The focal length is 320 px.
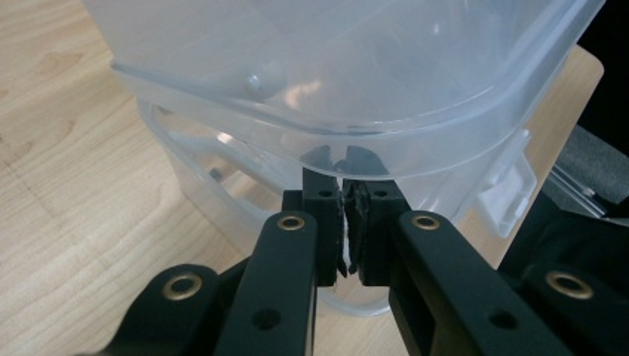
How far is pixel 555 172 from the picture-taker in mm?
1206

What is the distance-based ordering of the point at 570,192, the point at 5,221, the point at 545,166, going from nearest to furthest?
the point at 5,221 < the point at 545,166 < the point at 570,192

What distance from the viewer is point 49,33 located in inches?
12.01

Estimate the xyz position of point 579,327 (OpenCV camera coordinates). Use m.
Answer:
(0.041, 0.023, 0.050)

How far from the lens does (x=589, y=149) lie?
1294mm

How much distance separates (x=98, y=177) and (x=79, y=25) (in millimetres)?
173

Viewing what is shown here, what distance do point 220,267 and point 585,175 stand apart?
1484 mm

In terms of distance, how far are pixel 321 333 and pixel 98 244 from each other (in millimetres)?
176

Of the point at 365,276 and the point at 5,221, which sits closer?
the point at 365,276

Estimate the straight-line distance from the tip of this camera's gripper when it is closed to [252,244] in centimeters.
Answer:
16.1

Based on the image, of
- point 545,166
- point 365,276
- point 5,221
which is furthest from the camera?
point 545,166

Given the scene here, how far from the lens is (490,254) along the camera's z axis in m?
0.30

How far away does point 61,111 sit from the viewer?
27.3 centimetres

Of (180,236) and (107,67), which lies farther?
(107,67)

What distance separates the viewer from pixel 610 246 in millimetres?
314

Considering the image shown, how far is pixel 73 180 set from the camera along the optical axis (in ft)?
0.82

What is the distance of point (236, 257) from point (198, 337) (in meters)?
0.20

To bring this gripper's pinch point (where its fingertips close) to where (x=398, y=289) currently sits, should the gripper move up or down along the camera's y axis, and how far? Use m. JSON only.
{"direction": "down", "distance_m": 0.021}

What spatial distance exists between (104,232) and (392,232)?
0.24 meters

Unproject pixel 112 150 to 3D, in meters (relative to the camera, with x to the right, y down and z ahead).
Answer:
(-0.169, -0.023, 0.267)

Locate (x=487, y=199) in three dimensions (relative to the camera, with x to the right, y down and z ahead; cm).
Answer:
(12.0, 1.5, 22.2)

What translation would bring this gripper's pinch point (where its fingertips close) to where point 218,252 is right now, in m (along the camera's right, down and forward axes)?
(-0.083, 0.050, 0.135)

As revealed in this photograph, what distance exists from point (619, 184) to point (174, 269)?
5.507 ft

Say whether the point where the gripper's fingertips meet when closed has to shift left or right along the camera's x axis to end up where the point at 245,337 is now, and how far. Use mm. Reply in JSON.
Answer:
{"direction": "left", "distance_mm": 20}

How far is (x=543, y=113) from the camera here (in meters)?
0.40

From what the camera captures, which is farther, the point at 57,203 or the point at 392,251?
the point at 57,203

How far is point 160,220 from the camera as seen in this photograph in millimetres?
250
